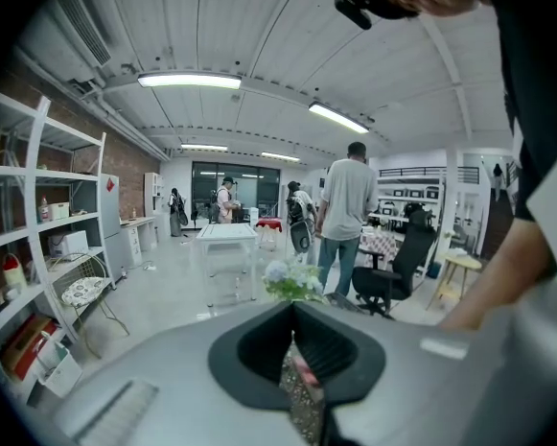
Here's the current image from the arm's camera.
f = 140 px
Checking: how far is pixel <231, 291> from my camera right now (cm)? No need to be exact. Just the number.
173
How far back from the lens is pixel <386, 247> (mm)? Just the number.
1837
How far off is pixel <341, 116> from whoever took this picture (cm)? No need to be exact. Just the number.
180
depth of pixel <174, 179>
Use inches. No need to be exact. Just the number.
174
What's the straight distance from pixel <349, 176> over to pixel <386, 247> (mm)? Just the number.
1441
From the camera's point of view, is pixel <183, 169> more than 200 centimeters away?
Yes
